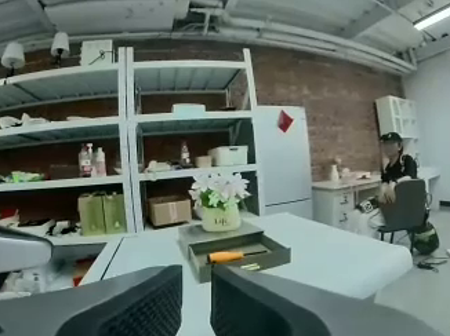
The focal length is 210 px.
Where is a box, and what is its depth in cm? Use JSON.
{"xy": [169, 210], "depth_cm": 146.6}
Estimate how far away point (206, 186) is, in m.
0.593
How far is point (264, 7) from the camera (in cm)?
210.3
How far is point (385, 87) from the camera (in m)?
2.812
